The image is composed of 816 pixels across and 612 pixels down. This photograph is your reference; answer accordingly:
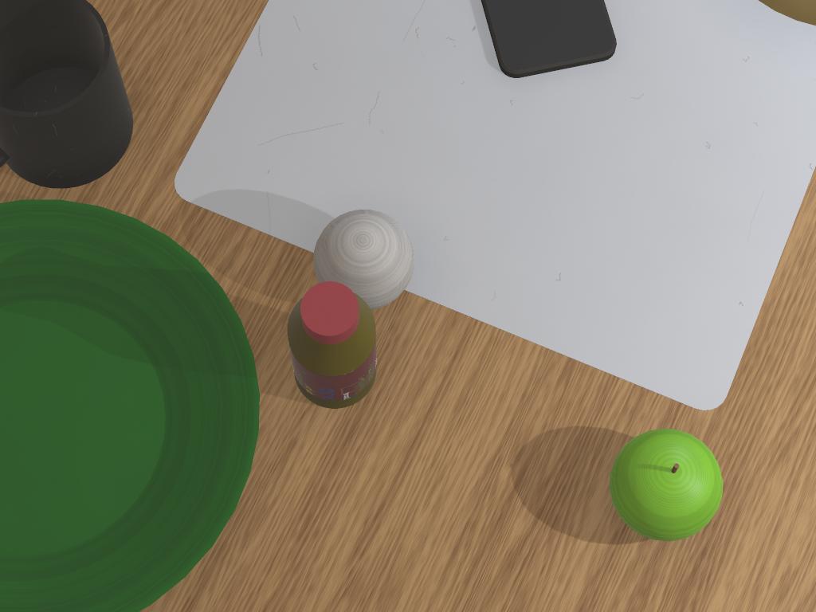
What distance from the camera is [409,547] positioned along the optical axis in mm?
943

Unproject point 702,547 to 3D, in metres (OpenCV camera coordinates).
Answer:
(0.161, 0.132, 0.944)

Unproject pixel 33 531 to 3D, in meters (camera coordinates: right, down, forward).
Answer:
(-0.204, 0.123, 0.940)

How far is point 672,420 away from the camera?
0.970 metres

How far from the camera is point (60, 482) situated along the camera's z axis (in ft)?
3.116

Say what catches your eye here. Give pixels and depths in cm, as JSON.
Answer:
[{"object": "bottle", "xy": [332, 346], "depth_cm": 89.7}]

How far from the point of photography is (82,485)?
949 mm

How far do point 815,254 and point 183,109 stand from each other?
383 millimetres

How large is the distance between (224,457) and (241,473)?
0.053ft

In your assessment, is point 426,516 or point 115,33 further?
point 115,33

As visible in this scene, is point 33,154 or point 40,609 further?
point 33,154

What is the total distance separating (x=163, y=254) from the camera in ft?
3.212

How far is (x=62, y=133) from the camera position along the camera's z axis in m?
0.955

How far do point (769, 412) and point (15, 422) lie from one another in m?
0.422

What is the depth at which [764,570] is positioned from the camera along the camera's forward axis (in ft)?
3.084

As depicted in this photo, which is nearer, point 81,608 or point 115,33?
point 81,608

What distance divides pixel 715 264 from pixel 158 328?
0.323m

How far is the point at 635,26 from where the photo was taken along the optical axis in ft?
3.475
